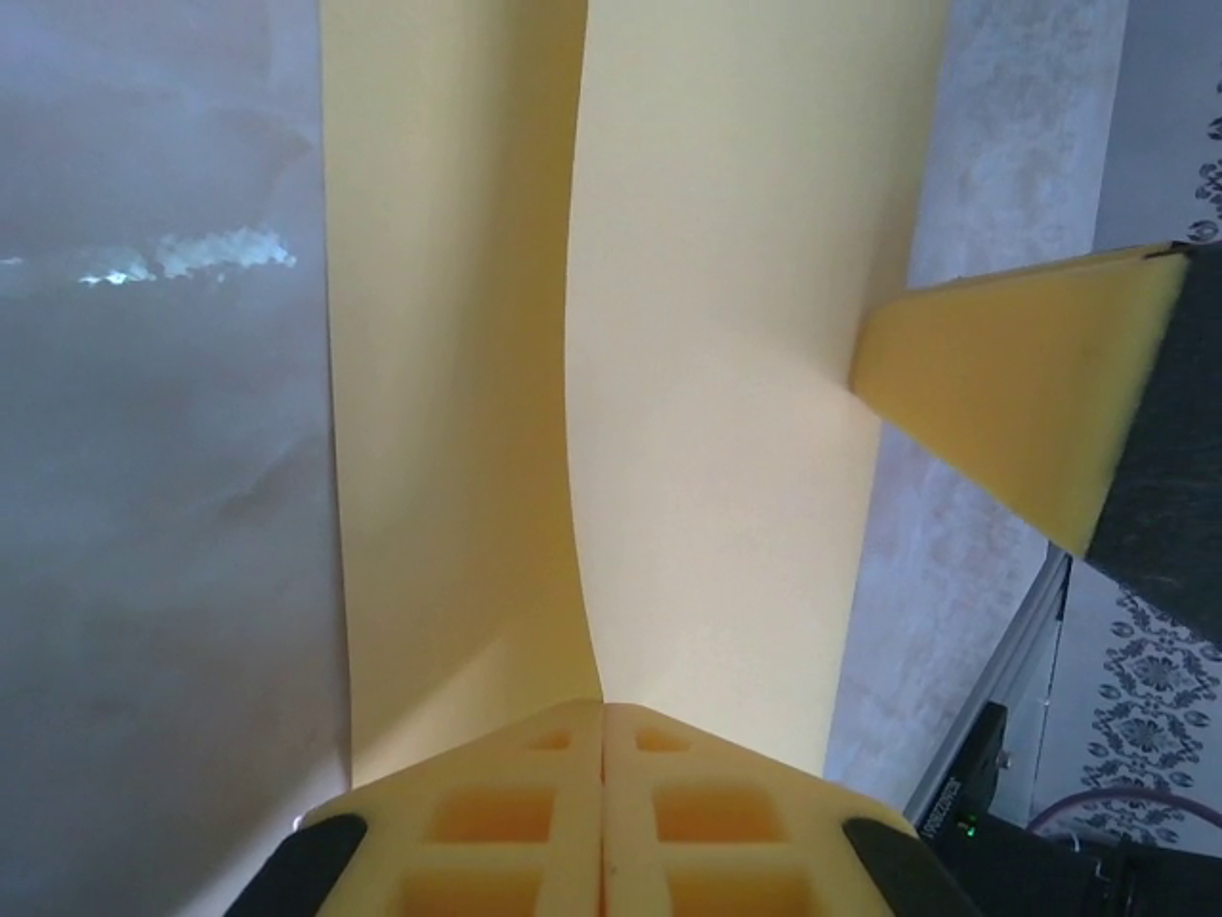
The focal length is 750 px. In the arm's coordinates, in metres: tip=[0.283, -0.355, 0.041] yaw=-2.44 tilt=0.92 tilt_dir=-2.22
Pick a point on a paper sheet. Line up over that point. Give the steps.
Paper sheet: at (753, 134)
Going straight down, the gripper lands at: (472, 674)
Error right in the picture ≈ 0.071 m
Error up in the picture ≈ 0.079 m
Picture right, in the arm's axes = (cos(yaw), sin(yaw)) = (cos(-2.44), sin(-2.44)) = (-0.764, -0.645)
Picture up, in the arm's axes = (-sin(yaw), cos(yaw)) = (0.645, -0.764)
Move = error right × picture right + error up × picture up = 0.071 × (-0.764, -0.645) + 0.079 × (0.645, -0.764) = (-0.003, -0.106) m
New position = tip + move = (0.283, -0.355) + (-0.003, -0.106) = (0.280, -0.461) m
Distance to move = √((-0.003)² + (-0.106)²) = 0.106 m
Lined up to begin with (within 0.02 m)? 0.106 ≥ 0.02, so no
